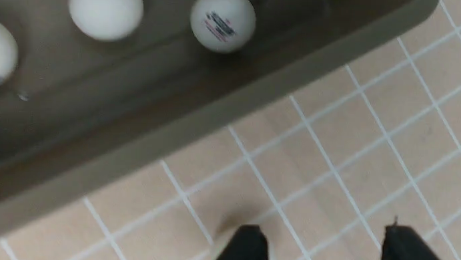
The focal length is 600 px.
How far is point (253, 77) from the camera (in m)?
0.32
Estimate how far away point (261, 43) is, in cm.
39.9
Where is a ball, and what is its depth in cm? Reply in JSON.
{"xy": [106, 0], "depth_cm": 33.8}
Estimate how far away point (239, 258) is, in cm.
9.9
